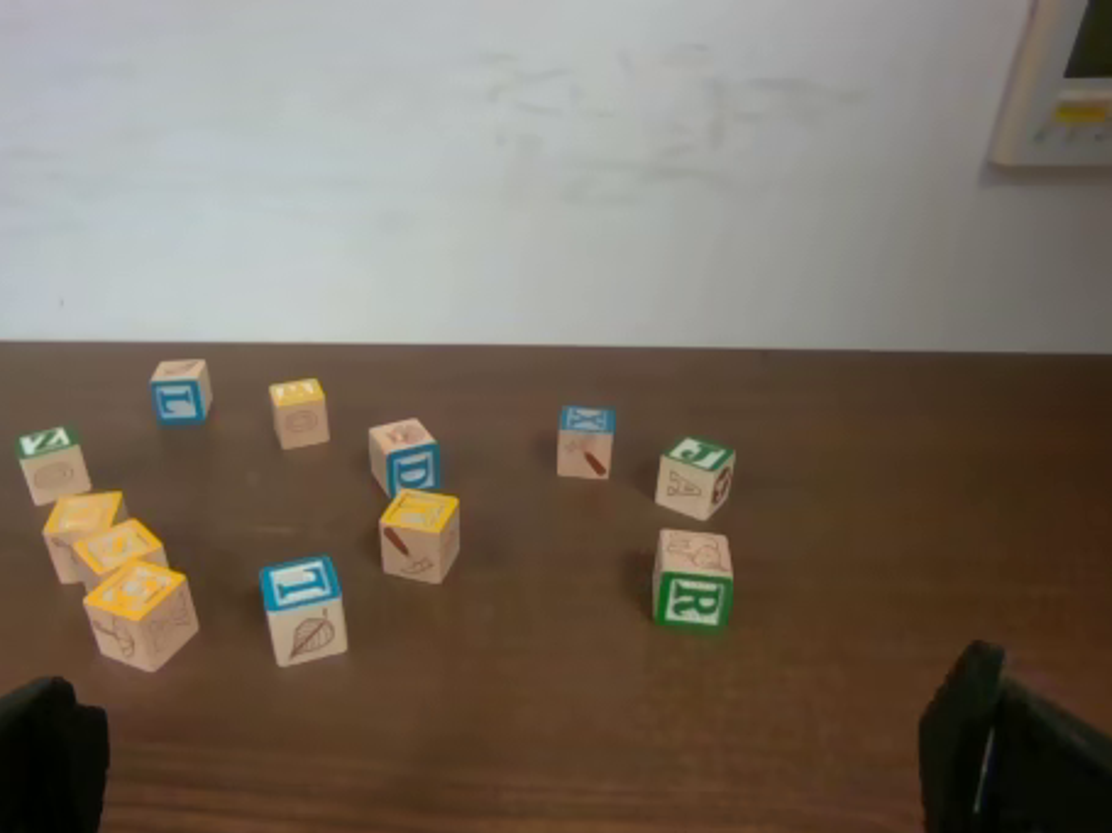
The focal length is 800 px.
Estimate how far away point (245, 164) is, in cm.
57.0
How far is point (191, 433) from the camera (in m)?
0.511
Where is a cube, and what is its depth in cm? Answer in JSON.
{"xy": [140, 609], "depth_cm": 32.2}
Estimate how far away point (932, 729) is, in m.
0.092
